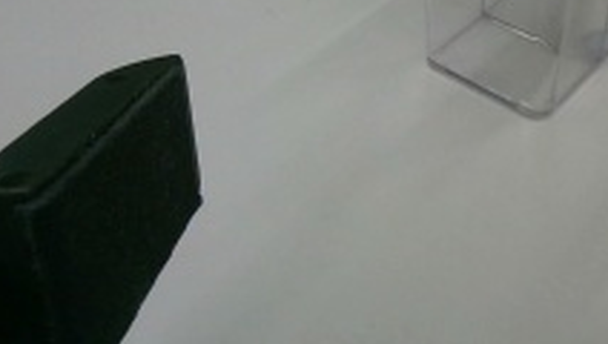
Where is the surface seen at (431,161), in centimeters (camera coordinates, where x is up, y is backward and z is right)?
(0.4, -22.5, 4.7)

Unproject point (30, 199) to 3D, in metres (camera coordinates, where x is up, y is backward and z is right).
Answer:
(-0.002, -0.067, -0.027)

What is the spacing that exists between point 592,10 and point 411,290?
11.9cm

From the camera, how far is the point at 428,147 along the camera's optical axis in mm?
230

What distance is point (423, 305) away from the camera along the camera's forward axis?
0.189 meters

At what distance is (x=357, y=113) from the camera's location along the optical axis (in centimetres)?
24.8

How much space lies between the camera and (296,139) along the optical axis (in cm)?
24.5

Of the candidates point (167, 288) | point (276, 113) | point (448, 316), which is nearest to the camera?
point (448, 316)

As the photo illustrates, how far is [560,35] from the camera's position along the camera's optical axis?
0.200 meters

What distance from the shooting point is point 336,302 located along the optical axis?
0.196 m

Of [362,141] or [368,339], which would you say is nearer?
[368,339]

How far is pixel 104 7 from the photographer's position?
32.7 cm

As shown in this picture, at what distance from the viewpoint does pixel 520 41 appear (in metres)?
0.214

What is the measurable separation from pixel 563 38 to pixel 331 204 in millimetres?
100

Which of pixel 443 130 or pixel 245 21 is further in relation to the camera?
pixel 245 21

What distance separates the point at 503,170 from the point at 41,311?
0.176 m

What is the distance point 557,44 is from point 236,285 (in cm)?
13.4

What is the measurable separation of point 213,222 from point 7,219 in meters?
0.157

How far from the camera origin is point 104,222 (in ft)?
0.257

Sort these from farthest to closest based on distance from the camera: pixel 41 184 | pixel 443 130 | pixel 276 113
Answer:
pixel 276 113 > pixel 443 130 > pixel 41 184

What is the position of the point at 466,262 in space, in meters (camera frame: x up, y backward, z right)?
(-0.029, -0.196, 0.052)

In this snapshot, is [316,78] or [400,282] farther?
[316,78]
